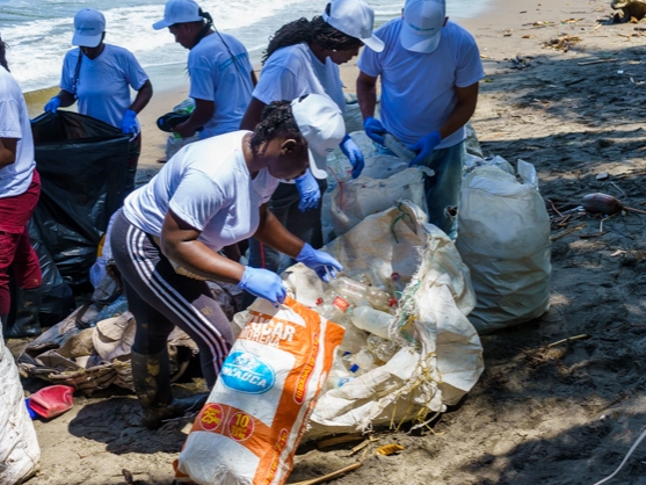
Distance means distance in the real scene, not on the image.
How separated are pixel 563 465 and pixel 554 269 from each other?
1740mm

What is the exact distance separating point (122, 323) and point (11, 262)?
2.16 feet

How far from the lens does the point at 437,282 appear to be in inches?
145

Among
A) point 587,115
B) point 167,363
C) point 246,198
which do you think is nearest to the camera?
point 246,198

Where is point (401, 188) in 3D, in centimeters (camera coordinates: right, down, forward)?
(38, -26, 411)

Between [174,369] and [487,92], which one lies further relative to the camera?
[487,92]

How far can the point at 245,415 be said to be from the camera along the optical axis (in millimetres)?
3092

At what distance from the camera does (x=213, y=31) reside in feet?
16.8

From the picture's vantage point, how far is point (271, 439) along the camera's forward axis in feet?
10.2

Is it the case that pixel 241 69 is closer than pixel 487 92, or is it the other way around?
pixel 241 69

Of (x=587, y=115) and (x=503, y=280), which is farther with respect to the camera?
(x=587, y=115)

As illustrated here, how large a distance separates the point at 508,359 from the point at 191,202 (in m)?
1.78

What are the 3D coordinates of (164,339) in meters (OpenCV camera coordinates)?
(-0.67, 0.41, 3.63)

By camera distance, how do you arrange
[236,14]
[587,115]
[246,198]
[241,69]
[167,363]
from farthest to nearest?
[236,14] > [587,115] > [241,69] > [167,363] > [246,198]

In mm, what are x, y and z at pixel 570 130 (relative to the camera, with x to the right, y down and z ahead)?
(2025, -918, 7042)

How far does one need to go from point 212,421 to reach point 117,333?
1256mm

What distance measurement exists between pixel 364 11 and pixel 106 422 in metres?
2.28

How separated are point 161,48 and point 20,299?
7.38 m

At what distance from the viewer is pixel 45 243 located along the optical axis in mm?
4768

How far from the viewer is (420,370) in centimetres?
346

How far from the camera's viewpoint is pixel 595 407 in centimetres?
349

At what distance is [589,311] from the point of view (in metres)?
4.24

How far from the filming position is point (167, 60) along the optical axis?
10.7m
